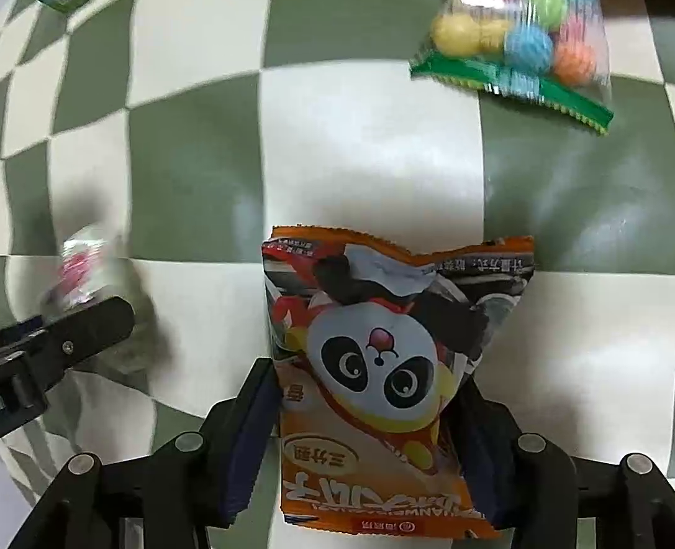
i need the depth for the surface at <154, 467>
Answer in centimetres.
6.4
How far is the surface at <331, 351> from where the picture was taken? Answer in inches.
3.5
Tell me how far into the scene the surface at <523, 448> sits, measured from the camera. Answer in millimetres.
66
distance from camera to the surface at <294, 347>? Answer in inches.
3.7
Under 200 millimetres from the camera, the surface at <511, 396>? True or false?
true
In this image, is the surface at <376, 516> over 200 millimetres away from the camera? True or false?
false
